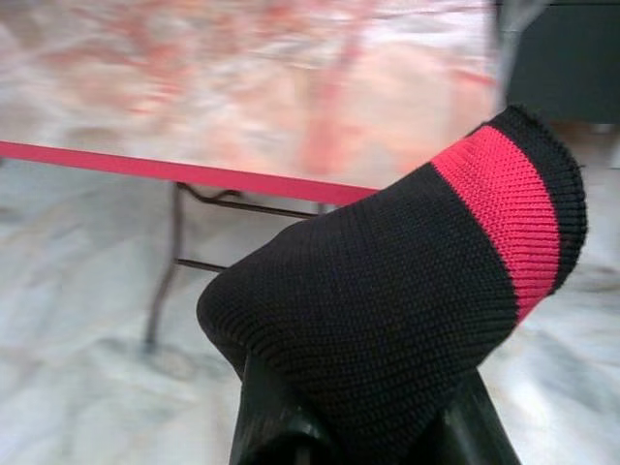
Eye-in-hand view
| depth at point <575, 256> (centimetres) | 7.0 |
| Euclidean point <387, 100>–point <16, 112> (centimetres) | 31.6 |
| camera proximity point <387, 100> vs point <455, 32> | point <387, 100> |
